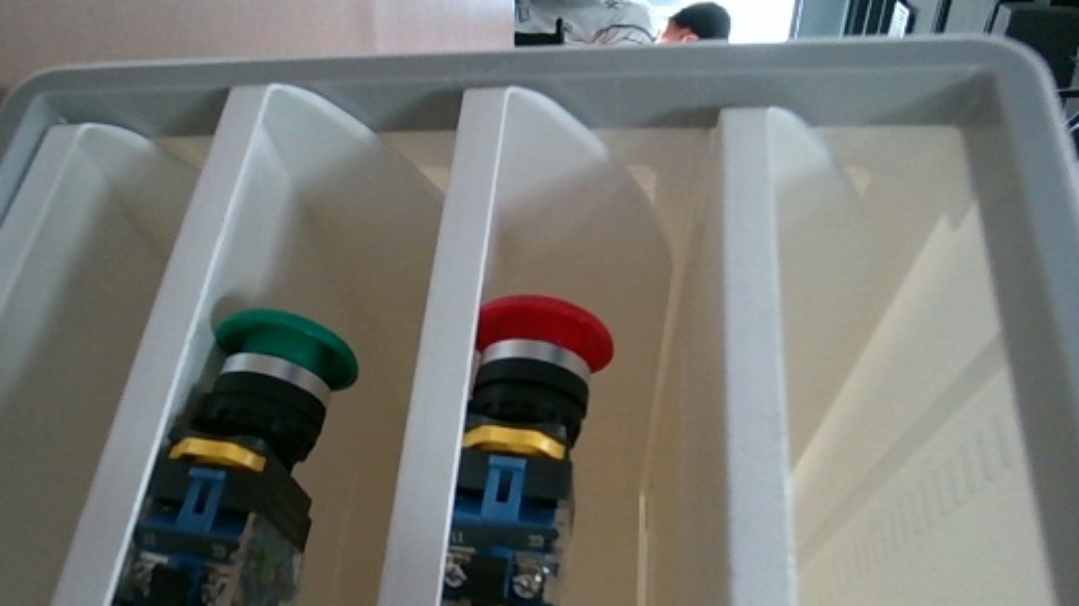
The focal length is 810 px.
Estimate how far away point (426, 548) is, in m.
0.16
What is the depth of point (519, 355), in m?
0.20
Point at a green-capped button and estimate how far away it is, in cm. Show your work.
Pixel: (295, 339)
Edges: (222, 322), (355, 364)
Size in the image = √((355 − 222)² + (364 − 322)²) = 139 px
Physical size ≈ 3.4 cm
Depth = focal length × physical size / size in the image = 810 × 3.4 / 139 = 19.8 cm
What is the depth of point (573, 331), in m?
0.20
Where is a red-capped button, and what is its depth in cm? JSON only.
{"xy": [532, 318], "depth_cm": 19.7}
